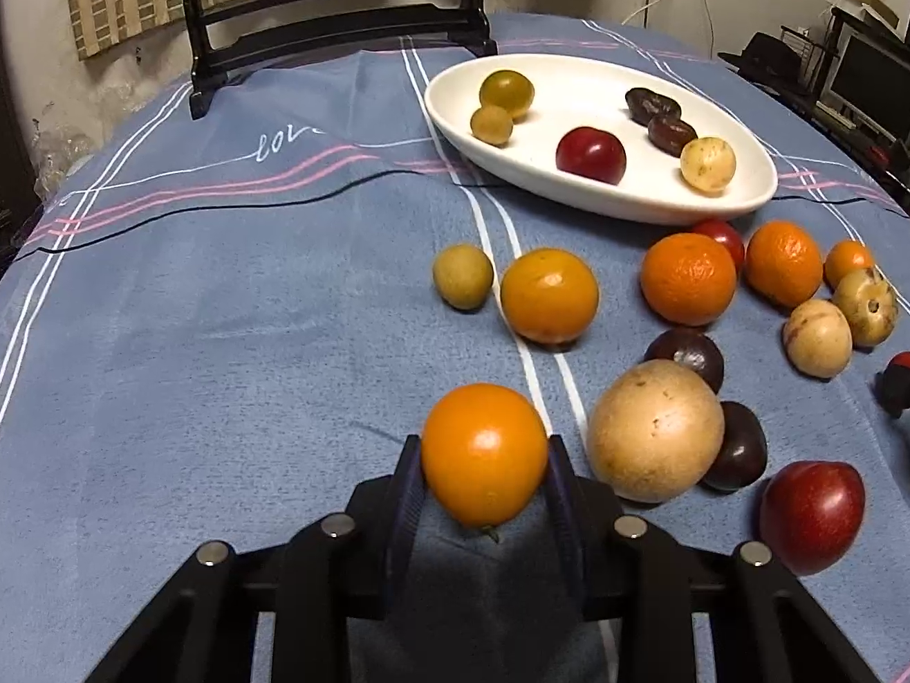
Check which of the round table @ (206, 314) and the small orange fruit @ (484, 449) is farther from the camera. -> round table
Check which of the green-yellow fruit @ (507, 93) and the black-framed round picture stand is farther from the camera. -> black-framed round picture stand
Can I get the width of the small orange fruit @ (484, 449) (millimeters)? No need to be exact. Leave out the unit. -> 33
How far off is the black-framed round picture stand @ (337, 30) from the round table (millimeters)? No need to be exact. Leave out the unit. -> 418
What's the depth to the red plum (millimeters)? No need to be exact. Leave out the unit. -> 92
